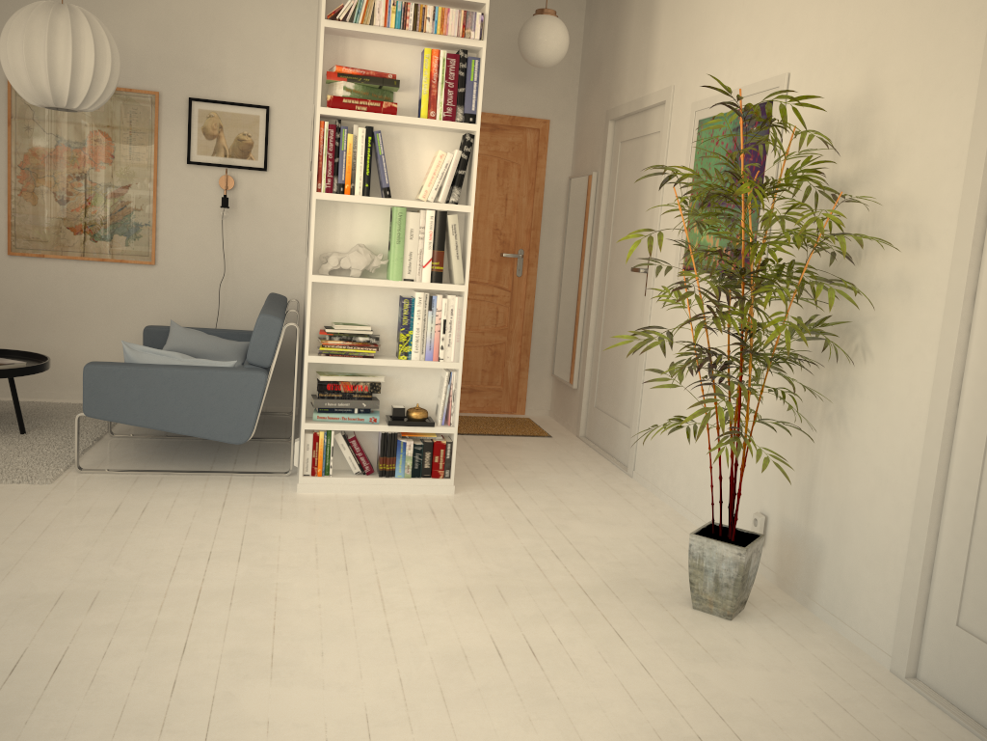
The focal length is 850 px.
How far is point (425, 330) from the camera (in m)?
3.985
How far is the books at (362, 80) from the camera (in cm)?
377.8
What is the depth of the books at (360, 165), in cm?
380.4
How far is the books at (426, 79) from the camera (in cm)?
383.8
